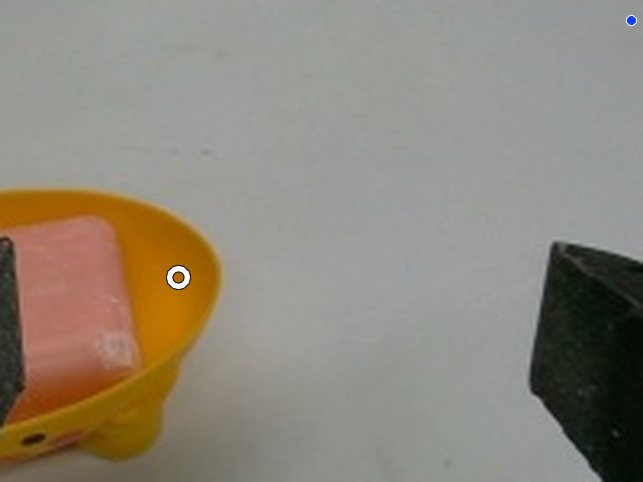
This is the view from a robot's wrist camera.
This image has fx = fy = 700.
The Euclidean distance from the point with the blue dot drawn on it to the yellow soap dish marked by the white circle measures 314mm.
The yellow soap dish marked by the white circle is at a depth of 198mm.
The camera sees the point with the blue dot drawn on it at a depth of 400mm.
